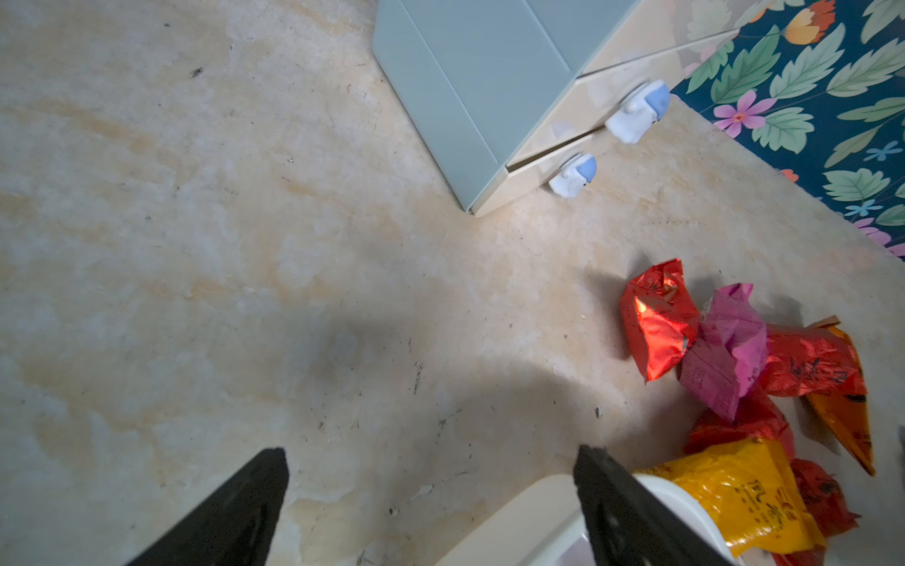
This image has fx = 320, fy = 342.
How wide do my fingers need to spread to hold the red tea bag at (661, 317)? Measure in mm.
50 mm
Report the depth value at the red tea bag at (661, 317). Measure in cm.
20.5 cm
